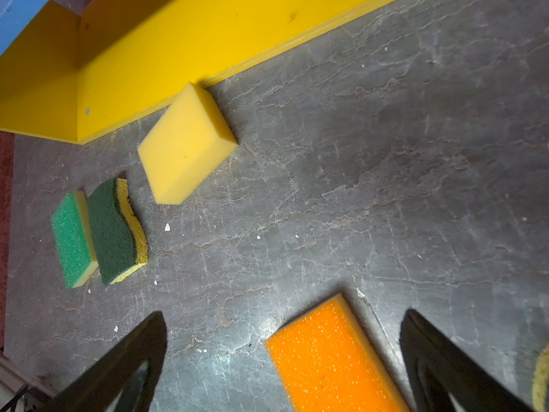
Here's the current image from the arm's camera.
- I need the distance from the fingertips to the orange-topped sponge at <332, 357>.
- Roughly 99 millimetres.
